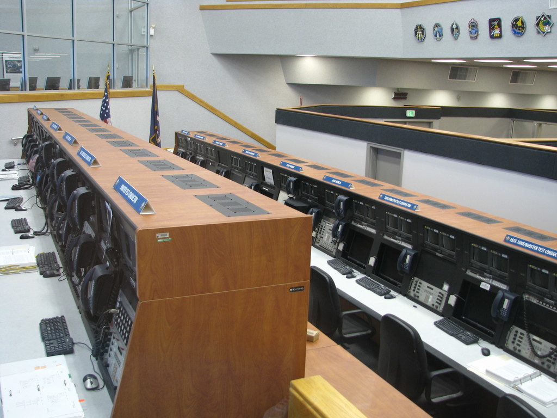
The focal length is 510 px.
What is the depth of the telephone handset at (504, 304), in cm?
324.6
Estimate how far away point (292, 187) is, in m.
5.473
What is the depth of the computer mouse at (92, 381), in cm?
205.5
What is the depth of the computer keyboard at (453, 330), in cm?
342.6
